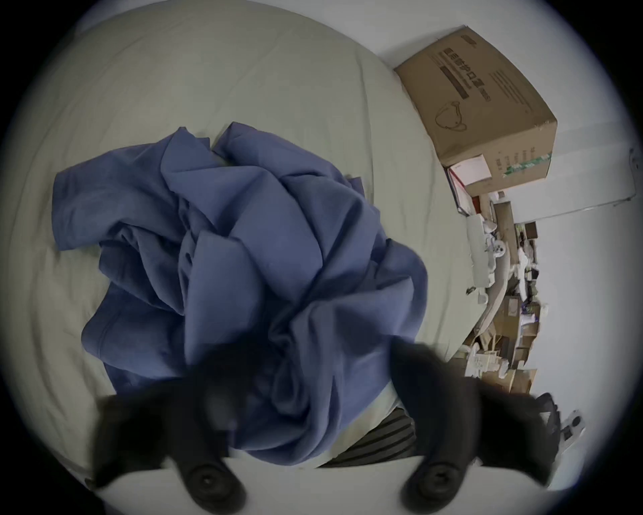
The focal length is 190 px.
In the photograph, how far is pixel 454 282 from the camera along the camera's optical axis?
1.375ft

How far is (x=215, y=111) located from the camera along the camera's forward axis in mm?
141

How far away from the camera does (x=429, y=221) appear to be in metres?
0.36

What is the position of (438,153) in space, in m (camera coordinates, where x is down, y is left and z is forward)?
(-0.369, -0.412, 0.522)

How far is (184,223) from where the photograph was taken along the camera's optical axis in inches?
4.27

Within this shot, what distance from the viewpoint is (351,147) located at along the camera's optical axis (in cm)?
24.5

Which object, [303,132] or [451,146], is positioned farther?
[451,146]

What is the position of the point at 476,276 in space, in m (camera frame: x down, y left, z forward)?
(0.066, -0.583, 0.561)

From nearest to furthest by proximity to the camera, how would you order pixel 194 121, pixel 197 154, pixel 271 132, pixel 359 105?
pixel 197 154
pixel 194 121
pixel 271 132
pixel 359 105

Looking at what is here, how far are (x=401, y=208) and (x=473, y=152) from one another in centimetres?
48.1

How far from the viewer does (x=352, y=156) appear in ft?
0.80

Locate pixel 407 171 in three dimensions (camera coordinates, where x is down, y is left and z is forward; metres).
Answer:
(-0.174, -0.171, 0.333)

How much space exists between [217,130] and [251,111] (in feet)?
0.17

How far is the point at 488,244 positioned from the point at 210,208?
0.80 meters

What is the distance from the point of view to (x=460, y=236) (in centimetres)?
50.0

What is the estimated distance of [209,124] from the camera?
137 mm

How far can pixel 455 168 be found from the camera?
0.54 meters

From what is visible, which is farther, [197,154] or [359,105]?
[359,105]

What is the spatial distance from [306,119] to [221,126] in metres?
0.11

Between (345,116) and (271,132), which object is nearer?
(271,132)

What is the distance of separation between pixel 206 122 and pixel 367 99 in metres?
0.35

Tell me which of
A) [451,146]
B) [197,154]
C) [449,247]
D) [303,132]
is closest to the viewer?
[197,154]

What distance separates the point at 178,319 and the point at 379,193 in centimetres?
28.4
